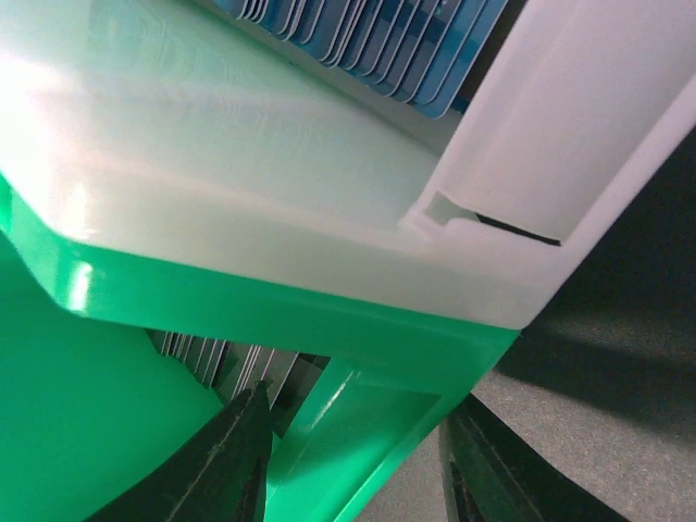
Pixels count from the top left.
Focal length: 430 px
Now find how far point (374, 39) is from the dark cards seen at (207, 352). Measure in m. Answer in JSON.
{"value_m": 0.116}
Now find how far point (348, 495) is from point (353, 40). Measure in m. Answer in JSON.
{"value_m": 0.103}
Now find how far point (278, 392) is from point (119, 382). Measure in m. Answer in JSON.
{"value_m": 0.063}
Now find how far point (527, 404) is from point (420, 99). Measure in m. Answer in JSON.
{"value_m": 0.076}
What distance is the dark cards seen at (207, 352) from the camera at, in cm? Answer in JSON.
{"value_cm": 15.4}
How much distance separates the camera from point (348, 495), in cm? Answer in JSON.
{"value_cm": 9.2}
